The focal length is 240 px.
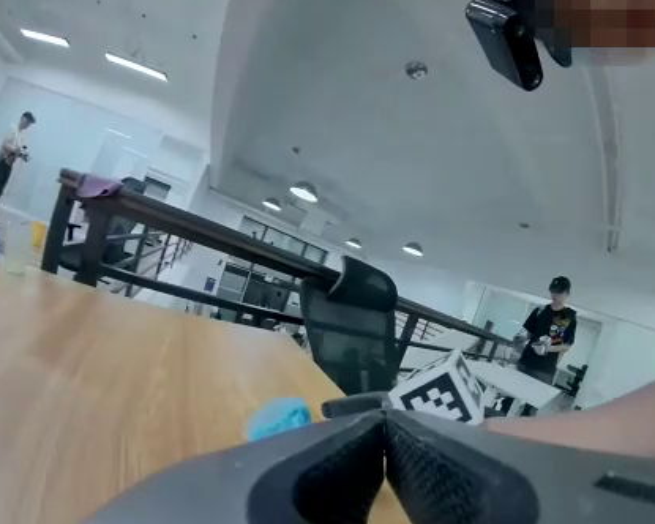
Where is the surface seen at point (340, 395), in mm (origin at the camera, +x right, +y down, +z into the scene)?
(20, 301, 491)

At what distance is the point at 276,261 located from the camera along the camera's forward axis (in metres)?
0.856

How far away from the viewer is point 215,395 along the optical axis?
352 millimetres

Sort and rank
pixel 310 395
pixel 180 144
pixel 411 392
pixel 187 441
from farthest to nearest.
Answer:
pixel 180 144 > pixel 310 395 > pixel 187 441 > pixel 411 392

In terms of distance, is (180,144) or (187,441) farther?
(180,144)

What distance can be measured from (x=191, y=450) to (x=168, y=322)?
1.355ft

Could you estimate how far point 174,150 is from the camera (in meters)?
4.648

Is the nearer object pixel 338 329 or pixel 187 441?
pixel 187 441

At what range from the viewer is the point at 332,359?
0.716 metres

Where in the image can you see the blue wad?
(281, 417)

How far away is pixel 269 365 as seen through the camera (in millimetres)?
534

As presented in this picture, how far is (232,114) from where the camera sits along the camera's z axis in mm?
2601

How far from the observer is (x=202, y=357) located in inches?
18.21

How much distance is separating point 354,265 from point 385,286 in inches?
7.92

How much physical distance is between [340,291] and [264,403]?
0.471 meters

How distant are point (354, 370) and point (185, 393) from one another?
0.566 m

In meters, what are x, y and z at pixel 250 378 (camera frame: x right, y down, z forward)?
(-0.163, 0.228, 0.448)

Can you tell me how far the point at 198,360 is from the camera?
441 mm
